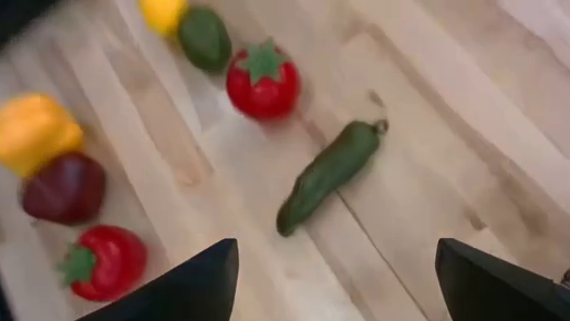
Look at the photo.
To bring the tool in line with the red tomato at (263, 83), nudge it left.
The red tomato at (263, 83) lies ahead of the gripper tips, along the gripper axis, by 224 millimetres.
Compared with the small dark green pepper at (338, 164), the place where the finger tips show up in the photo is lower.
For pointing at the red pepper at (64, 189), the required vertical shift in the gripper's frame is down.
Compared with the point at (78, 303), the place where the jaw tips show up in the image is higher.
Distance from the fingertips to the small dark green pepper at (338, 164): 206 millimetres.
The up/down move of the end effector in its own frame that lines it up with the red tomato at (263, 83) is 38 millimetres up.
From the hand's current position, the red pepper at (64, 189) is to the left.
